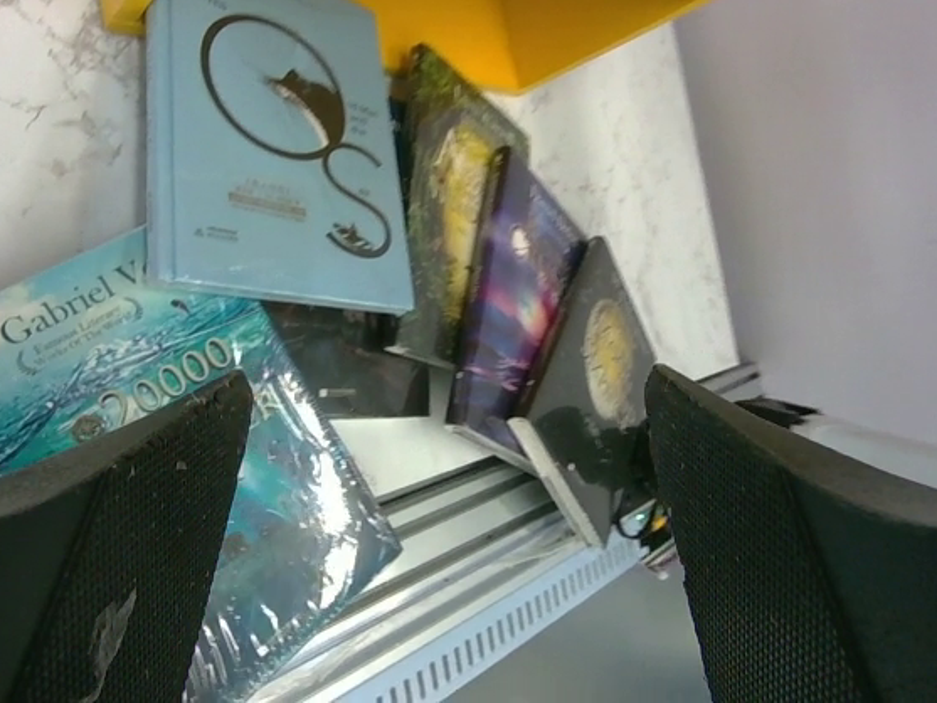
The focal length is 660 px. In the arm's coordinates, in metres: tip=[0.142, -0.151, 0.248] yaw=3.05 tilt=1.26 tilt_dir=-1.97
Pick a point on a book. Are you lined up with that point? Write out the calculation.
Book: at (271, 160)
Spot straight below the gripper: (111, 431)
Gap right in the image ≈ 0.047 m
Gap up in the image ≈ 0.140 m
Image right, in the arm's axes = (cos(yaw), sin(yaw)) = (cos(3.05), sin(3.05)) = (-0.996, 0.091)
Image up, in the arm's axes = (-sin(yaw), cos(yaw)) = (-0.091, -0.996)
Move = gap right · image right + gap up · image up = 0.047 · (-0.996, 0.091) + 0.140 · (-0.091, -0.996) = (-0.060, -0.135) m
New position = tip + move = (0.142, -0.151) + (-0.060, -0.135) = (0.082, -0.286) m
Length of the move = √((-0.060)² + (-0.135)²) = 0.148 m
Lined up (within 0.02 m)? 0.148 ≥ 0.02, so no
